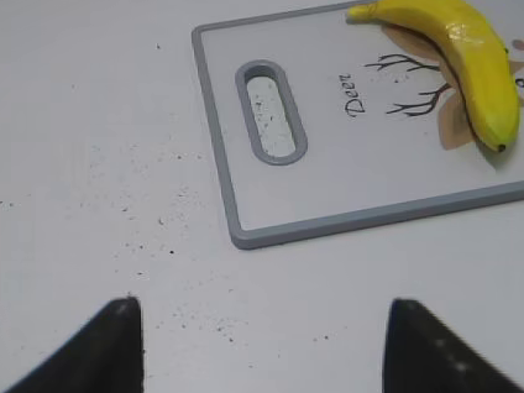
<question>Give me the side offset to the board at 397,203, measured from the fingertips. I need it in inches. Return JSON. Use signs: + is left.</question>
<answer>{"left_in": -3.6}</answer>
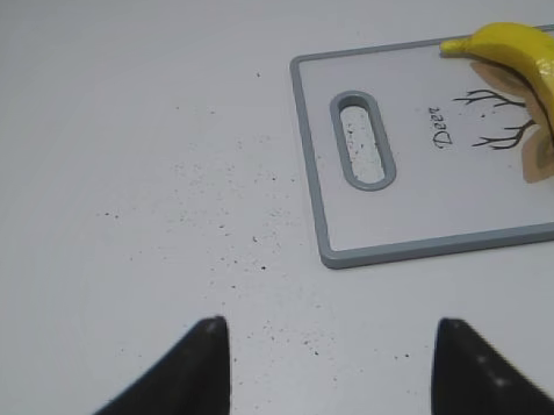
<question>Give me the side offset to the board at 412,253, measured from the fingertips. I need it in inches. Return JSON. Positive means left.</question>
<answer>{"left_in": -2.3}</answer>
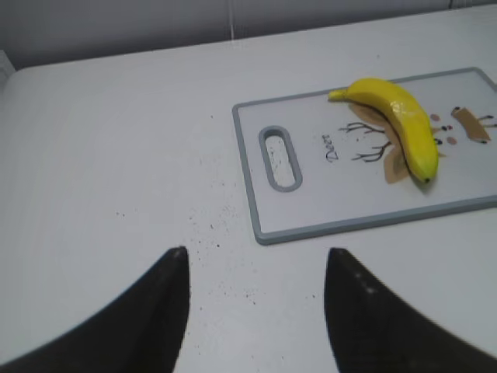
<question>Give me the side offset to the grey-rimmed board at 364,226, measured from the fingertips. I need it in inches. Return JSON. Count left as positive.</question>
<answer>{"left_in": -4.6}</answer>
